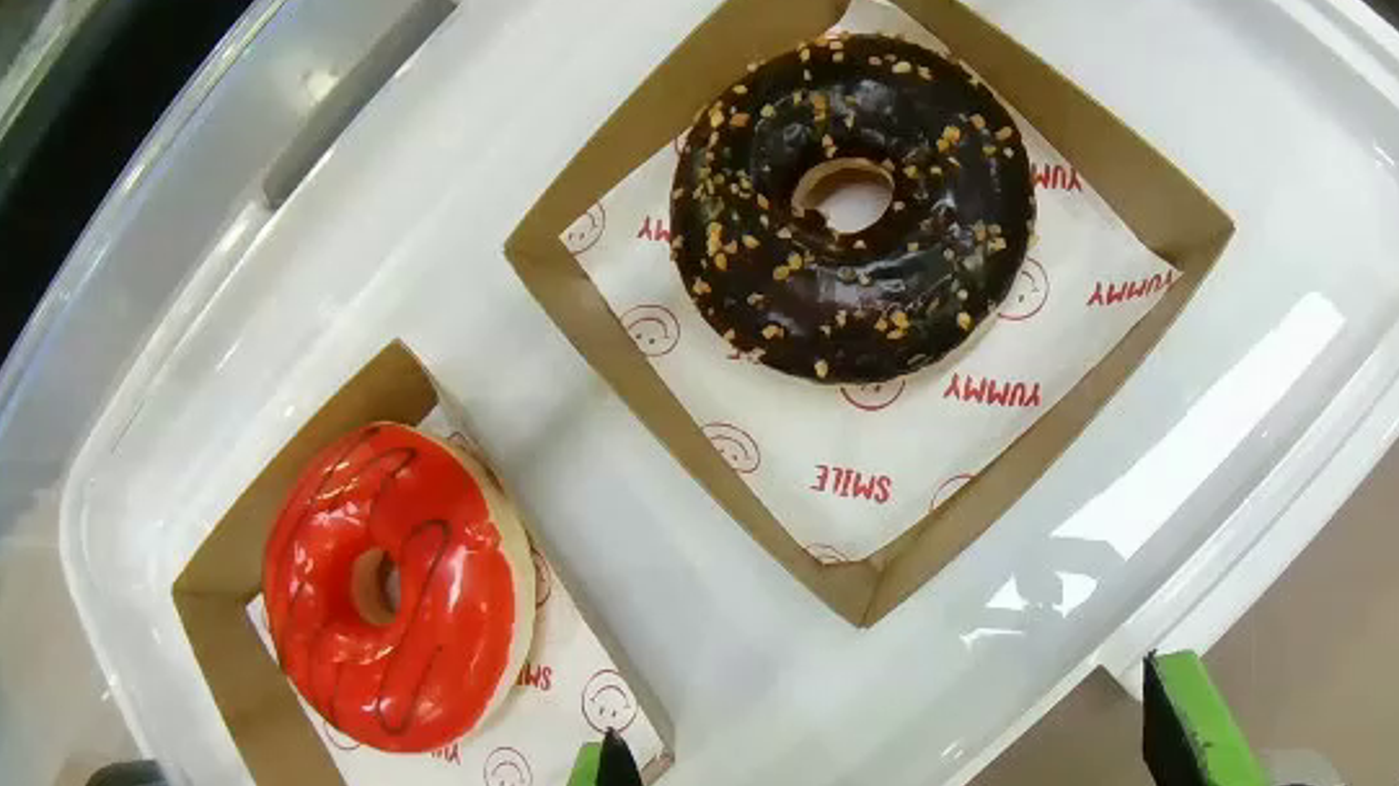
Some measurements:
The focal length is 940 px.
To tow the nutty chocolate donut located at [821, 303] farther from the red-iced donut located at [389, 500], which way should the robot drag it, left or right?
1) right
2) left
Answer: 1) right
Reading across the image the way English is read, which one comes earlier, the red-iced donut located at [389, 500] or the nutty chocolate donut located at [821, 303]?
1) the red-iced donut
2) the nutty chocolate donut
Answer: 1) the red-iced donut
